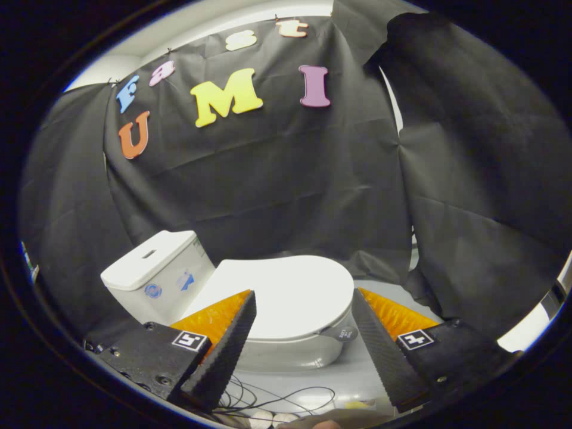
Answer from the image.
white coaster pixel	no white coaster in view
the spot at pixel (310, 171) camera range (cm)	102.5
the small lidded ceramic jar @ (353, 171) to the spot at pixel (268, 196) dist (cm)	not in the image
white tank in view	yes
